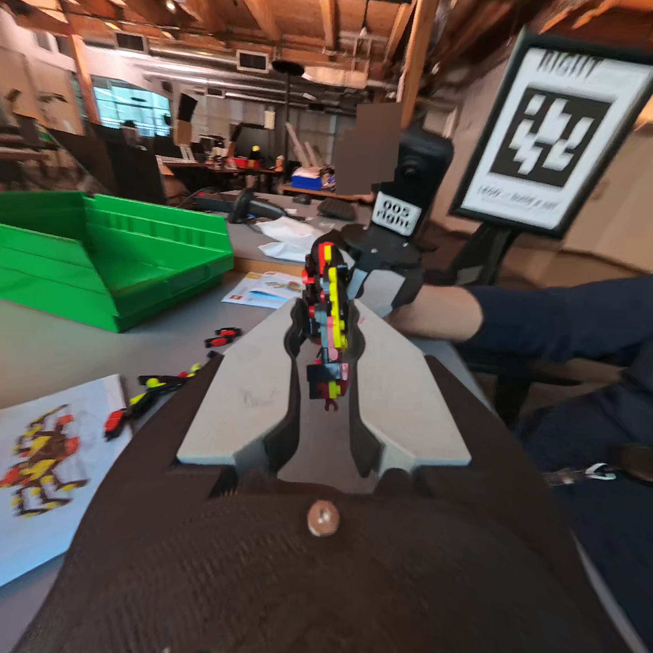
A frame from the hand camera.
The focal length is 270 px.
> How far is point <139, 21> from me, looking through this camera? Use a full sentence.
The depth at point <139, 21> is 4995 mm.
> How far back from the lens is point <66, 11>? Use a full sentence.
From the lens, point <66, 11> is about 4694 mm away.
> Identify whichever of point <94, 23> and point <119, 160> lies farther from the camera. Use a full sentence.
Between point <94, 23> and point <119, 160>, the one lying at greater depth is point <94, 23>.
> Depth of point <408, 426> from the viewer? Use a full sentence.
The depth of point <408, 426> is 71 mm.
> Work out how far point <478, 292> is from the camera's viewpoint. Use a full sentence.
From the lens, point <478, 292> is about 362 mm away.
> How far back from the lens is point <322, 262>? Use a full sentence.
The camera's distance to point <322, 262> comes out to 130 mm.
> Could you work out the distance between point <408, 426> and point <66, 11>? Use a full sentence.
The actual distance between point <408, 426> and point <66, 11> is close to 8417 mm.
